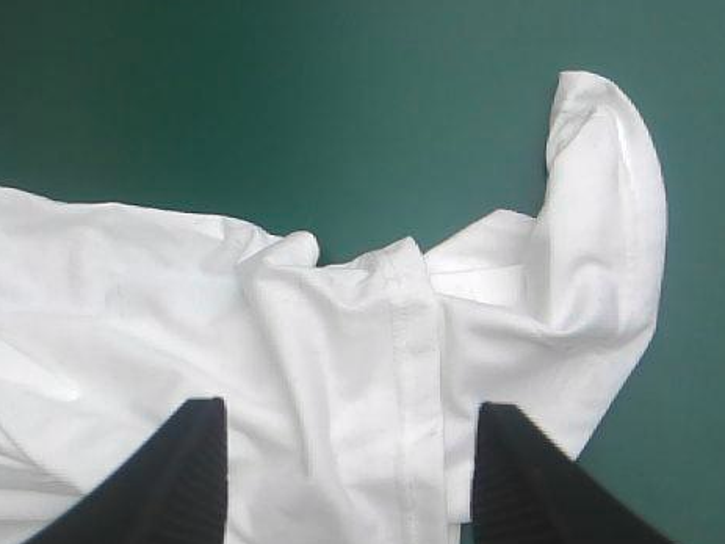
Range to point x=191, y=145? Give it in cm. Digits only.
41.8

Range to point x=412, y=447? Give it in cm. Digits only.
36.8

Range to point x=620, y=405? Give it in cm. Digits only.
36.0

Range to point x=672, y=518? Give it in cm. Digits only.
34.9

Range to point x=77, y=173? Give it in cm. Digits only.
42.5

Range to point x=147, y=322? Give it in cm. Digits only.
40.2

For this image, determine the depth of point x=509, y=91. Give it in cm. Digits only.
39.4

